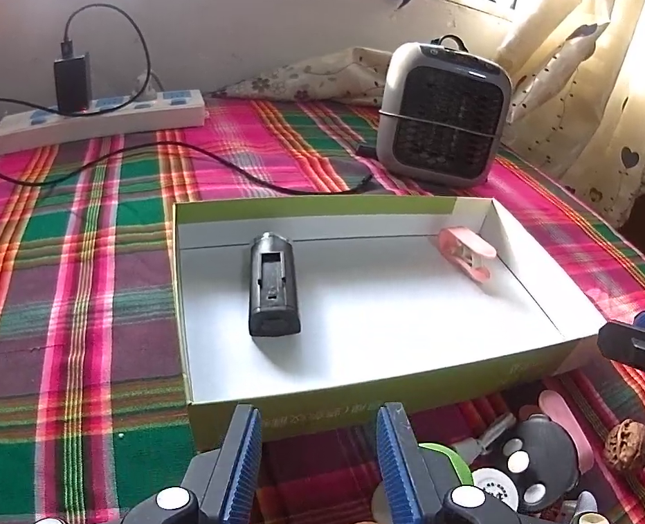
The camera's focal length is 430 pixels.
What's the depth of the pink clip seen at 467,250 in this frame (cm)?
28.7 cm.
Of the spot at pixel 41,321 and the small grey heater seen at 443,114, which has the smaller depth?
The spot at pixel 41,321.
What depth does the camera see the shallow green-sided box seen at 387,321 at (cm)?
24.1 cm.
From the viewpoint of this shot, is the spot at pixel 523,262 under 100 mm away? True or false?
False.
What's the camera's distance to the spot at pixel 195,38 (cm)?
52.9 cm.
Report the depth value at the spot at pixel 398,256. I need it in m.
0.293 m.
